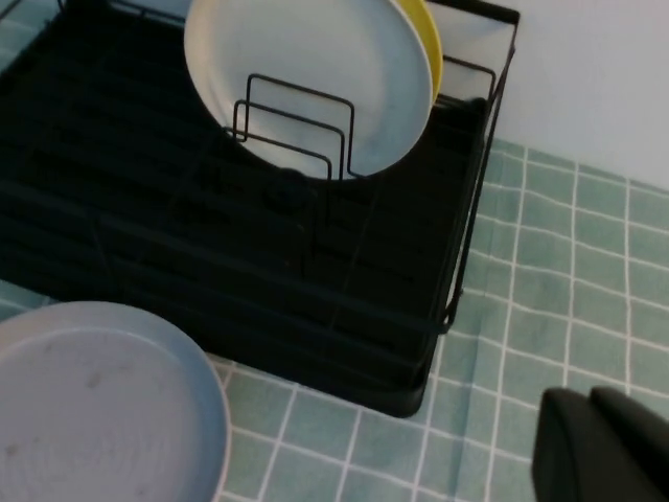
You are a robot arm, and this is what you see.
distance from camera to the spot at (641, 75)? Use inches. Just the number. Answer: 21.0
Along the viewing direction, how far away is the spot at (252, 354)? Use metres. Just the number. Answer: 0.458
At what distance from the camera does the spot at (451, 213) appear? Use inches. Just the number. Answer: 21.8
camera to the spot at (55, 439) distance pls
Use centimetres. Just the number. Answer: 40.7
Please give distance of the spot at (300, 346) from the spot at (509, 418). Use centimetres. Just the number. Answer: 16.3
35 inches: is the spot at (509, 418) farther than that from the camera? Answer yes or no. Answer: No.
